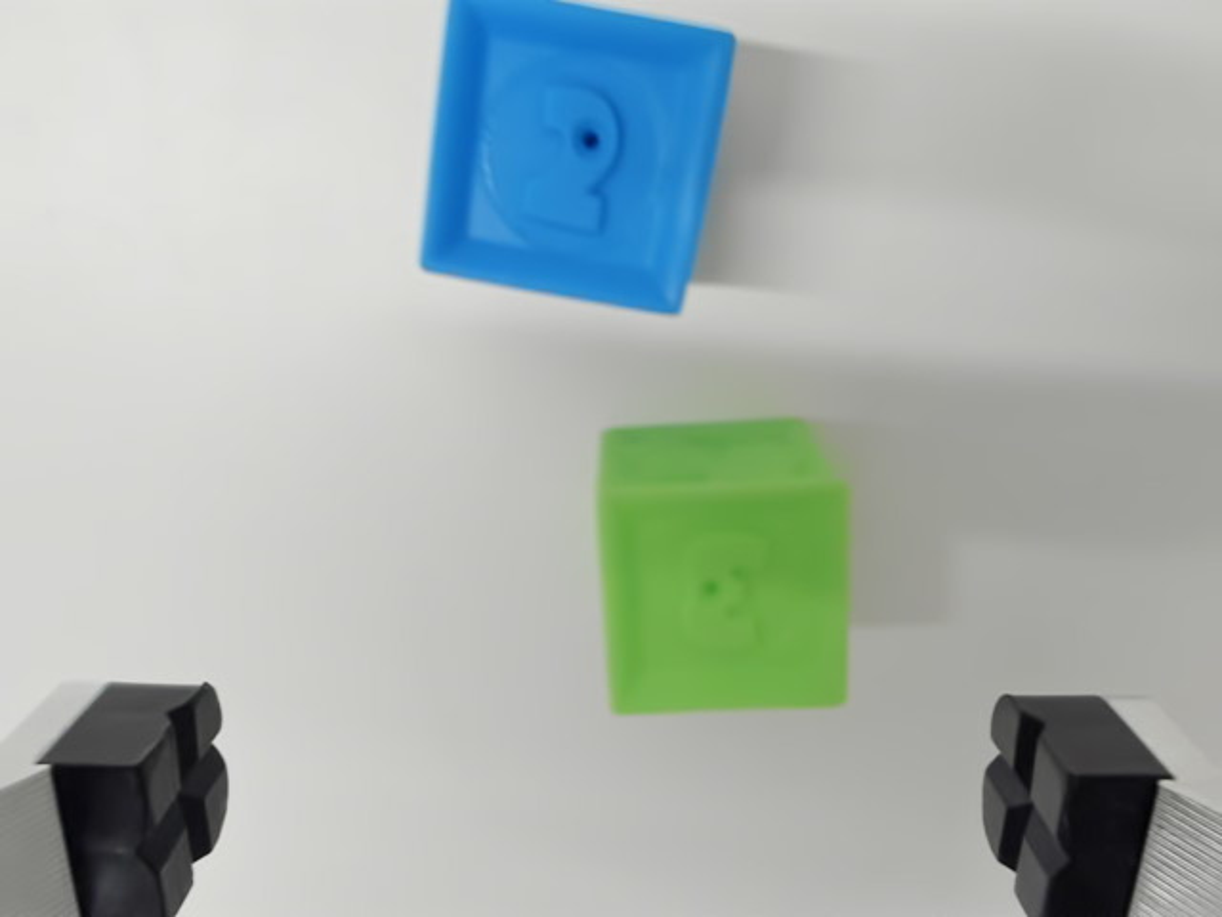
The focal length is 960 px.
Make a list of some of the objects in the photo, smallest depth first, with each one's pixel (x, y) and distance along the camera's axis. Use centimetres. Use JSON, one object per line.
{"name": "blue cube block", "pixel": [575, 148], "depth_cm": 18.8}
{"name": "green cube block", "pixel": [726, 549], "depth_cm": 21.0}

